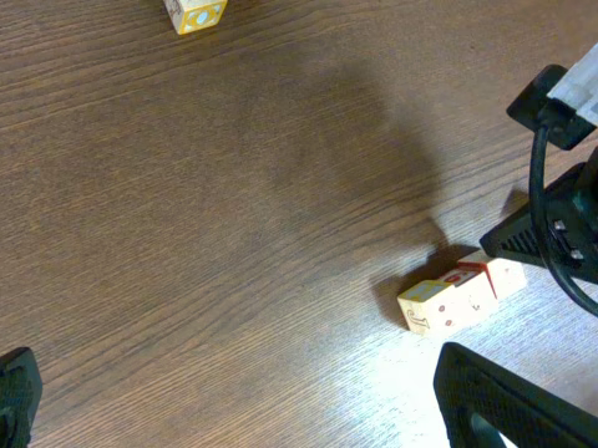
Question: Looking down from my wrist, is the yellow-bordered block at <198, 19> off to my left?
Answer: Yep

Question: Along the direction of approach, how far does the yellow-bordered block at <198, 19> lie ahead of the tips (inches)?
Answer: 8.7 inches

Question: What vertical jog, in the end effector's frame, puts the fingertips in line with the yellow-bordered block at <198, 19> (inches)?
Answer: Up by 3.0 inches

